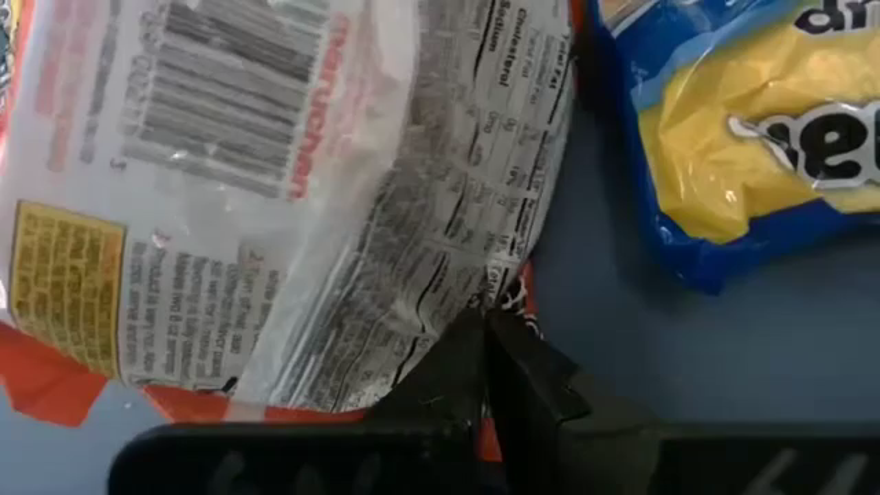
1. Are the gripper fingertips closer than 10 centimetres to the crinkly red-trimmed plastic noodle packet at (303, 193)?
Yes.
